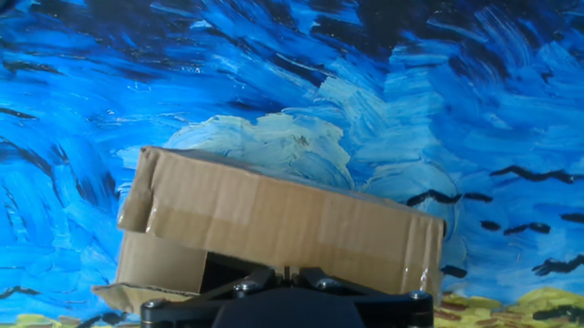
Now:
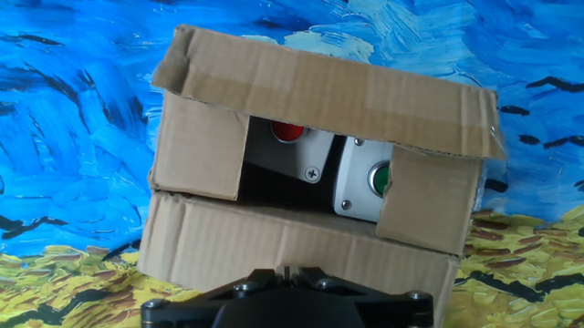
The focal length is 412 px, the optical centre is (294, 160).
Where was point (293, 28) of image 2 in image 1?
[266, 110]
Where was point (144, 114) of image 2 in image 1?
[116, 189]
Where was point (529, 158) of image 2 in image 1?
[489, 243]
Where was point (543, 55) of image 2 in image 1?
[507, 144]
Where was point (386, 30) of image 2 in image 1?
[355, 116]
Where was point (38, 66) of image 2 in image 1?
[12, 138]
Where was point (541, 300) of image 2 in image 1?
out of view
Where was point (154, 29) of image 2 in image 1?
[129, 106]
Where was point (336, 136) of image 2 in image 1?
hidden
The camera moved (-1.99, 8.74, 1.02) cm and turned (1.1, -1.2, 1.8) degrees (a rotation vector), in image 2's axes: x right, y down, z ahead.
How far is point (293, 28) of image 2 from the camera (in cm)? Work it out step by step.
Match in image 1: (266, 110)
Lens distortion: small
Without the rotation = (266, 110) rotated by (-1.1, 1.2, -1.8) degrees = (273, 119)
Disparity in y = 119 - 28 = 91 px
Pixels from centre = 119 - 160 = -41 px
Depth = (focal length * move down - pixels from centre * move ahead) / disparity = (412 * 8.74 - (-41) * 1.02) / 91 = (3600.88 - (-41.82)) / 91 = 3642.7 / 91 = 40.0 cm
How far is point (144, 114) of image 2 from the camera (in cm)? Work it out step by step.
Match in image 1: (116, 189)
Lens distortion: small
Without the rotation = (116, 189) rotated by (-1.1, 1.2, -1.8) degrees = (127, 202)
Disparity in y = 202 - 114 = 88 px
Pixels from centre = 202 - 160 = 42 px
Depth = (focal length * move down - pixels from centre * move ahead) / disparity = (412 * 8.74 - 42 * 1.02) / 88 = (3600.88 - 42.84) / 88 = 3558.04 / 88 = 40.4 cm
